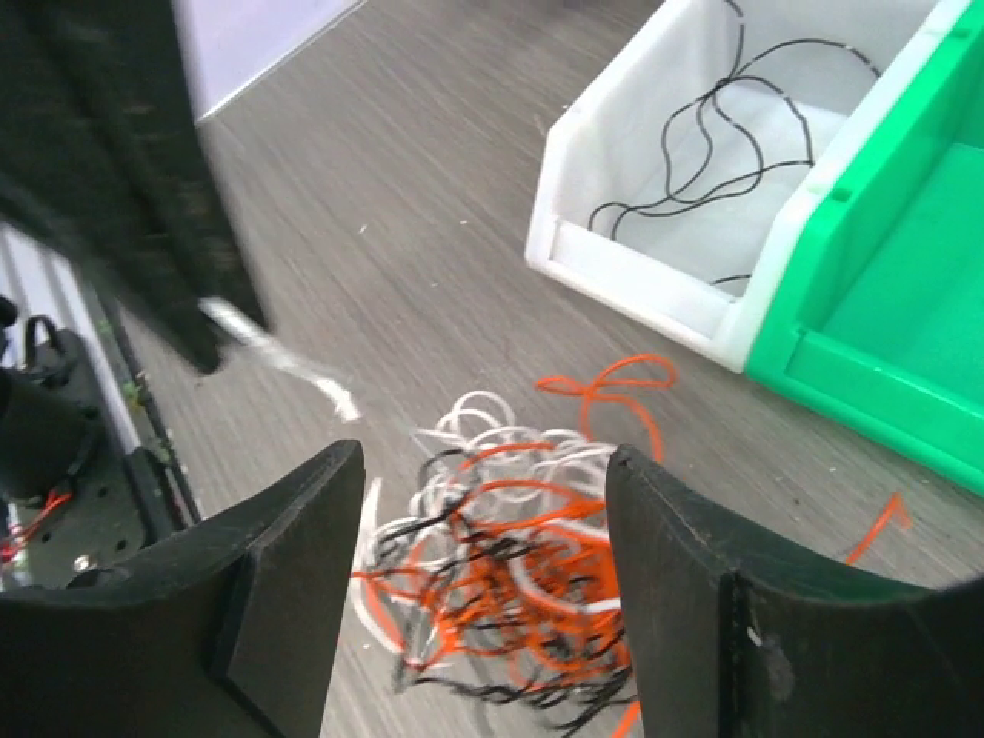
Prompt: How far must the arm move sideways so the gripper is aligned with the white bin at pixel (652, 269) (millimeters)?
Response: 73 mm to the right, approximately.

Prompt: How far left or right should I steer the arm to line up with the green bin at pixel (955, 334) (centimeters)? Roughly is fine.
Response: Best guess: 20 cm to the right.

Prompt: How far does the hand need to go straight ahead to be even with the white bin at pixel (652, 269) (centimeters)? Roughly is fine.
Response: About 14 cm.

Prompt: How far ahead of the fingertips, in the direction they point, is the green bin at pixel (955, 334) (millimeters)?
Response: Around 111 mm to go.

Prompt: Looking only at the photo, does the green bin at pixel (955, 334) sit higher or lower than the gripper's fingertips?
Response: The green bin at pixel (955, 334) is higher in the photo.

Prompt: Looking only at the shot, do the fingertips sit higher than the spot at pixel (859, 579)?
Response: Yes.

